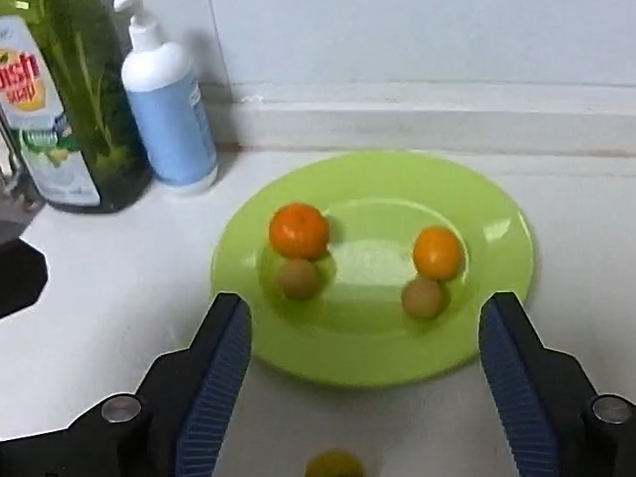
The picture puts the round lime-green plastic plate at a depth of 323 mm.
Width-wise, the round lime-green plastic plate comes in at 217 mm.
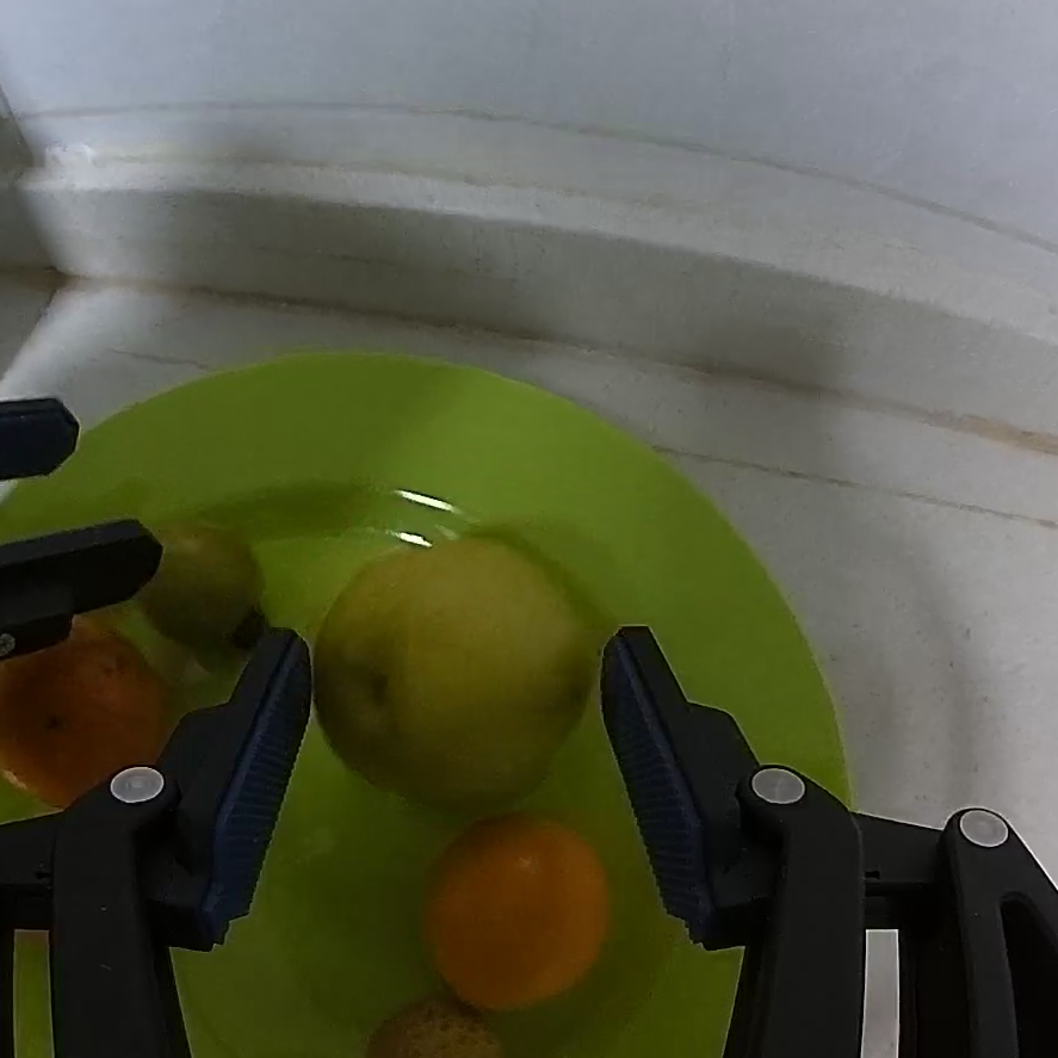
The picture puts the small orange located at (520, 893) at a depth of 106 mm.
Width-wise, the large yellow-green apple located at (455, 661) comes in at 45 mm.
